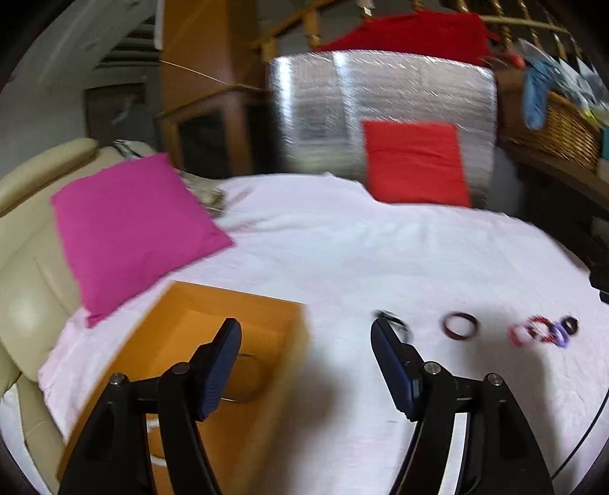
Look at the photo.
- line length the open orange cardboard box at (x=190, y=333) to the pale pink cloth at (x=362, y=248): 340 mm
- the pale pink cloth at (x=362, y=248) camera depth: 448 mm
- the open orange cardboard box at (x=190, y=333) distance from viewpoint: 287 mm
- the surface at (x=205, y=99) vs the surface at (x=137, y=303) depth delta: 336 mm
